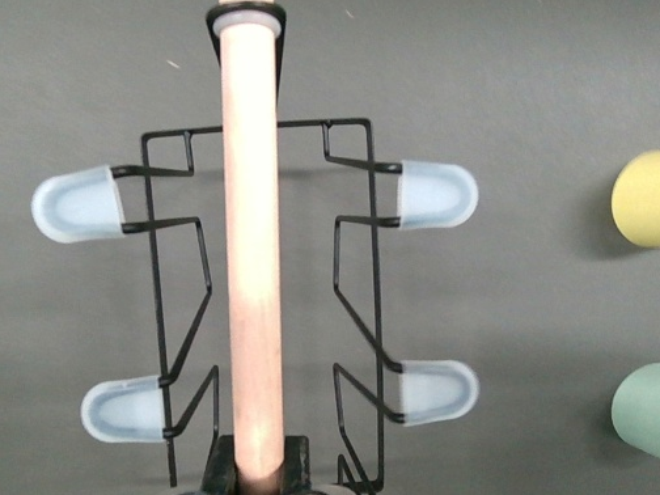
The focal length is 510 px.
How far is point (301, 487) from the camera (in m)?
0.128
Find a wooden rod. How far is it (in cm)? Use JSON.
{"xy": [246, 58], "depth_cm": 12.2}
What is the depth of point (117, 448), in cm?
40.1
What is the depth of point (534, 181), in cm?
39.3
